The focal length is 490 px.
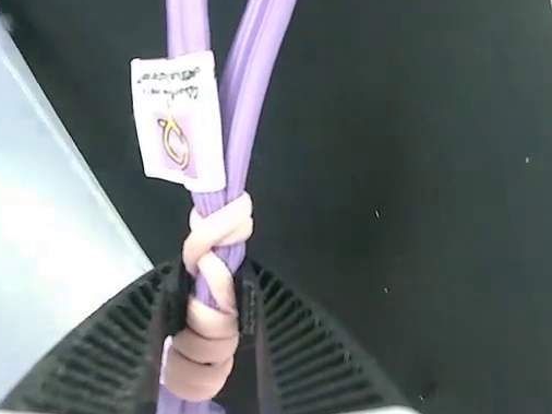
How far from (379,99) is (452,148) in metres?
0.048

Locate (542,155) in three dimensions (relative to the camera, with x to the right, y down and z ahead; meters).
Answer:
(0.148, -0.029, 0.287)

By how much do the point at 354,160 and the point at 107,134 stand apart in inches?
4.78

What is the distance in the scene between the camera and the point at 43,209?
21.2 cm

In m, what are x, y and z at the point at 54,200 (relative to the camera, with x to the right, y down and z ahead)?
(-0.098, -0.003, 0.213)

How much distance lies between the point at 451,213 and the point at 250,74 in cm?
19.0

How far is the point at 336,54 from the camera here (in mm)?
252

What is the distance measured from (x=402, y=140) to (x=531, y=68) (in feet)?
0.297

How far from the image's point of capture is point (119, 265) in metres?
0.221

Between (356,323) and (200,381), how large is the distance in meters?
0.141

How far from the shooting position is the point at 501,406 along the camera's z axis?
10.90 inches

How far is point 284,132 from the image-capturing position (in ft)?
0.799

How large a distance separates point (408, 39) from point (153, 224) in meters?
0.162

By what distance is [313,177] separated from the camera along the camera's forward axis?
9.75 inches

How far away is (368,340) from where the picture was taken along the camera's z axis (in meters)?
0.255

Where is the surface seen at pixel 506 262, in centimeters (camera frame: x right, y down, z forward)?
(12.4, 3.0, 27.9)

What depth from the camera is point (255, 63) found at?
110 millimetres

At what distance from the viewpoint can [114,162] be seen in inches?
8.70
